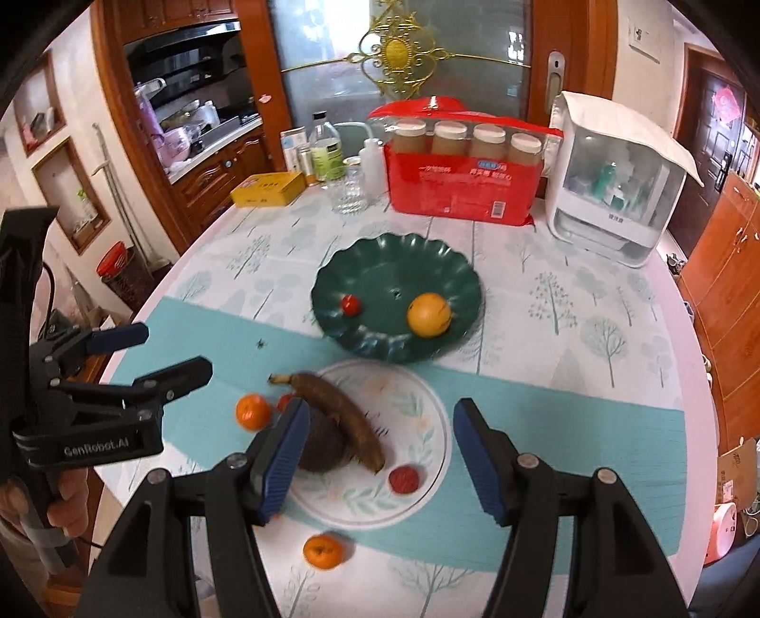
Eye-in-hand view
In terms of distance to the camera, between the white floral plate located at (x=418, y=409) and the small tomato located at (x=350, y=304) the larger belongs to the small tomato.
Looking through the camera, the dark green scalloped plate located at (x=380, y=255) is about 46.7 cm away.
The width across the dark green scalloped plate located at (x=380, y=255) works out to 24.5 cm.
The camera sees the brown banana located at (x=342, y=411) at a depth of 29.6 cm.
